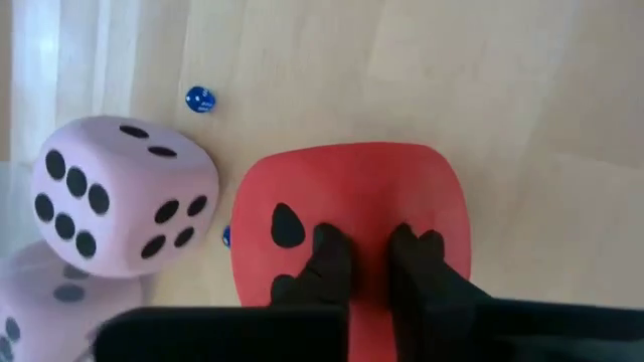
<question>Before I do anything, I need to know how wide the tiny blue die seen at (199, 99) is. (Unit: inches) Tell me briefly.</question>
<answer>About 0.8 in, judging by the image.</answer>
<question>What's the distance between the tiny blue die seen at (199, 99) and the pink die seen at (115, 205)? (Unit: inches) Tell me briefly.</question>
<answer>About 3.7 in apart.</answer>
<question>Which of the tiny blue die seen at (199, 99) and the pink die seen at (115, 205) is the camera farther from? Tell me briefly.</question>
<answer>The tiny blue die, by depth.</answer>
